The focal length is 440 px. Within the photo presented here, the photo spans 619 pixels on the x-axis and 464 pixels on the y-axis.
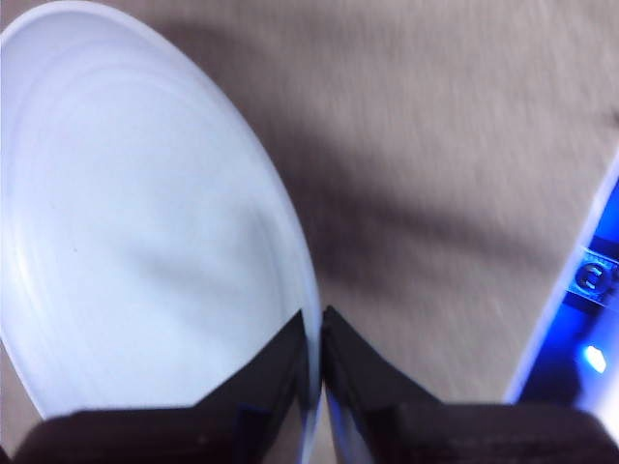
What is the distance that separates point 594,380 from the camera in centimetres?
16.9

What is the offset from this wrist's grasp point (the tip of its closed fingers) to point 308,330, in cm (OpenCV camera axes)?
(-0.3, -0.4, -0.9)

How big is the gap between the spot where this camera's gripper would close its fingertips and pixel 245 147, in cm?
6.9

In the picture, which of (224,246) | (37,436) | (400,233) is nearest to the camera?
(37,436)

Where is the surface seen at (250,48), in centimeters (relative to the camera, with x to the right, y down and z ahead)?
(-3.2, -8.8, 21.1)

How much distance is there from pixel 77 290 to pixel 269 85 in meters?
0.131

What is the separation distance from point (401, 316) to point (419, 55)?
11.1cm

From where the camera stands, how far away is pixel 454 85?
17.9cm

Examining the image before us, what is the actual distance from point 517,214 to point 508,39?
6.8 centimetres

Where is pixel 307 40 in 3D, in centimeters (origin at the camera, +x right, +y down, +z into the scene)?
(-0.4, -8.8, 20.0)

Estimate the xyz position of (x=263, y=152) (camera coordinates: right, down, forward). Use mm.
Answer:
(-18, -28, 150)

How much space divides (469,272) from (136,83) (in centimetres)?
14.6

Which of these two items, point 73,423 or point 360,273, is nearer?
point 73,423

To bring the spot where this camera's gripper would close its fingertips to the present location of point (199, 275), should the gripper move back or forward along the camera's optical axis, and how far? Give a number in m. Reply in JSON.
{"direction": "forward", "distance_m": 0.053}

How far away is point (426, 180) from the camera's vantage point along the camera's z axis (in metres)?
0.184

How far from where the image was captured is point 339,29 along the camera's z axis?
19.5cm

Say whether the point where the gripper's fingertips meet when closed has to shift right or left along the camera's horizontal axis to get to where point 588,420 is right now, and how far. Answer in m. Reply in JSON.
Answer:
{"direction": "right", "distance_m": 0.033}

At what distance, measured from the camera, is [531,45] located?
168mm

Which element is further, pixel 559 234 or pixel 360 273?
pixel 360 273

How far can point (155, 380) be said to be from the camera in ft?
0.635

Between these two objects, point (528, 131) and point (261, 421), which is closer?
point (261, 421)

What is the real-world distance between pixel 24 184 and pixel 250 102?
0.351 feet

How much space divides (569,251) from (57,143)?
0.681 ft

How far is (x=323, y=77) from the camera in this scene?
198 mm

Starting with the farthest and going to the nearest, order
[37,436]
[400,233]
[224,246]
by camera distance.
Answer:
[400,233] → [224,246] → [37,436]

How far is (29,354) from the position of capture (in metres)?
0.213

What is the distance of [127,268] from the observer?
19.3 centimetres
